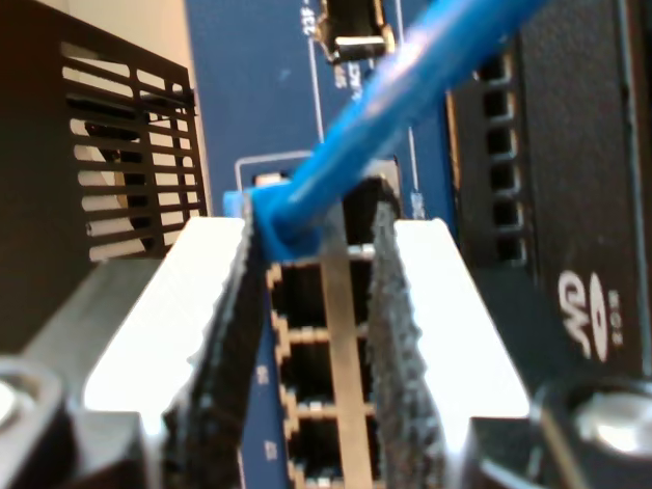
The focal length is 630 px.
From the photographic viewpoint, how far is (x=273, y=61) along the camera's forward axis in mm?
112

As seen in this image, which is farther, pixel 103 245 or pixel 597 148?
pixel 103 245

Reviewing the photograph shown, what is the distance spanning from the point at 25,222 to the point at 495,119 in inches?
10.78

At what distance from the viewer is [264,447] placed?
118 millimetres

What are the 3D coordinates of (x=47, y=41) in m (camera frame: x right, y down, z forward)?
(-0.149, -0.109, 0.342)

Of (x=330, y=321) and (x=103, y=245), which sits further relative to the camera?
(x=103, y=245)

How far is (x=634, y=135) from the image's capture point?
0.093 m

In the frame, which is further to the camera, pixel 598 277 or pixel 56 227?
pixel 56 227

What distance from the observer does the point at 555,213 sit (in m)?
0.097

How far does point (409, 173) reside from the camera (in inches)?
4.32

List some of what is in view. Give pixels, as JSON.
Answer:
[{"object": "cable", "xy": [410, 81]}, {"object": "small blue plug", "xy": [267, 216]}]

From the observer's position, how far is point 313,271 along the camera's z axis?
115 millimetres

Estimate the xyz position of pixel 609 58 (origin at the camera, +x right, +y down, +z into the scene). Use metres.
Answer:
(0.041, -0.027, 0.092)

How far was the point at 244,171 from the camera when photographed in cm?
11.5

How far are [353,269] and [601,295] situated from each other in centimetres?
4.1

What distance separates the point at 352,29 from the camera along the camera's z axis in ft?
0.357

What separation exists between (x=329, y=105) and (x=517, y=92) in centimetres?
3.2
